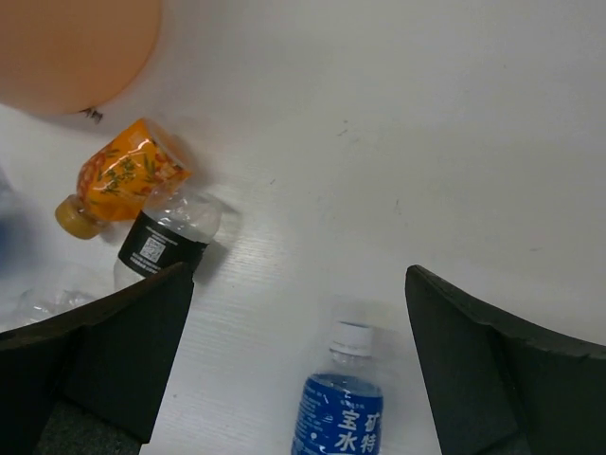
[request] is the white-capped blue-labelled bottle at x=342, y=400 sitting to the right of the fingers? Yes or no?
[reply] yes
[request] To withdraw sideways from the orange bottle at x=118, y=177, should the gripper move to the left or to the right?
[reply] right
